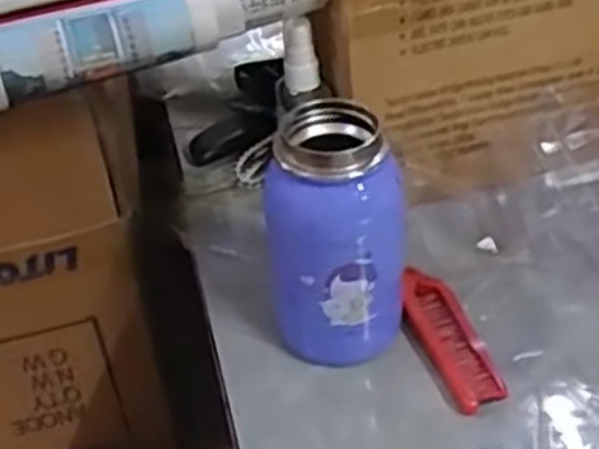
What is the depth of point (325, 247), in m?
0.463
